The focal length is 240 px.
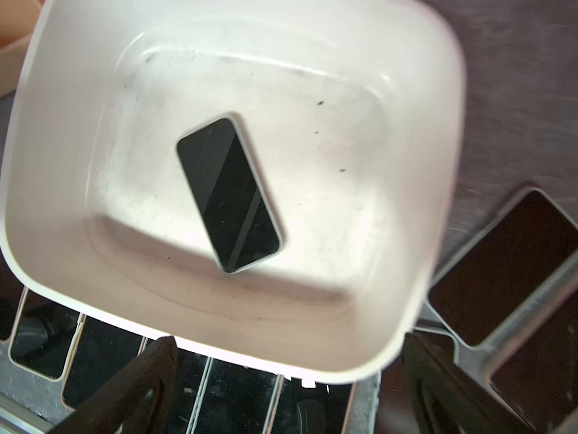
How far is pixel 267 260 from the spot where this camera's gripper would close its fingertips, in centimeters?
16.9

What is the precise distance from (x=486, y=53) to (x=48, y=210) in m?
0.452

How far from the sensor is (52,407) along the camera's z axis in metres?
0.286

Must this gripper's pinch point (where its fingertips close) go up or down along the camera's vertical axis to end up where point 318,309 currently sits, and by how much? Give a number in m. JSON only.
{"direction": "down", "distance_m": 0.041}

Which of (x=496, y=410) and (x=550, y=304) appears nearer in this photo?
(x=496, y=410)

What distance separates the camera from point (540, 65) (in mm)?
247

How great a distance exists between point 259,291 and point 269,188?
0.342 ft

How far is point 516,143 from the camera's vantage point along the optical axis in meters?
0.247

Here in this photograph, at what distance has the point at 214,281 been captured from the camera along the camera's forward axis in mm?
263

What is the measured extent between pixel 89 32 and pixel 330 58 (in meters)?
0.228

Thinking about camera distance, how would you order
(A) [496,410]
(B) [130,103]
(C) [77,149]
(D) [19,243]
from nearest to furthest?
(A) [496,410], (D) [19,243], (C) [77,149], (B) [130,103]

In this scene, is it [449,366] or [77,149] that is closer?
[449,366]

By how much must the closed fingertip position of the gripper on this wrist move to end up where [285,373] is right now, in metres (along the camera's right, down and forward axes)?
(-0.002, 0.065, 0.098)

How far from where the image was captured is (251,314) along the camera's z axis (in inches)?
9.63

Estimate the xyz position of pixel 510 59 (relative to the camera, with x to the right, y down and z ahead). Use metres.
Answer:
(0.227, -0.150, 0.249)

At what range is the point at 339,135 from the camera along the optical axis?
260mm

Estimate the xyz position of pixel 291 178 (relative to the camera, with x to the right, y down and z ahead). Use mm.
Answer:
(2, -39, 263)

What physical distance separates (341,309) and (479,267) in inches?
5.59

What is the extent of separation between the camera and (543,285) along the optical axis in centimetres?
24.2

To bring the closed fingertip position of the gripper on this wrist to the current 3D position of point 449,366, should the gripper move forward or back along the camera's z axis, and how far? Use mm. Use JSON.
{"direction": "back", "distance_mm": 20}

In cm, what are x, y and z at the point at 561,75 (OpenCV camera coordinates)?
(27.4, -13.3, 24.6)

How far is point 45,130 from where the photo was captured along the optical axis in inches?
8.38

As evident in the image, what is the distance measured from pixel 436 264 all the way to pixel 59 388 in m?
0.448

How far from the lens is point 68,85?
0.219 meters

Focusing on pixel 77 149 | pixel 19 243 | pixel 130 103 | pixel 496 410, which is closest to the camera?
pixel 496 410

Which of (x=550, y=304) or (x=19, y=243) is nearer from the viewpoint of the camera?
(x=19, y=243)

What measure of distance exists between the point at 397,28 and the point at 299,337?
0.262 metres
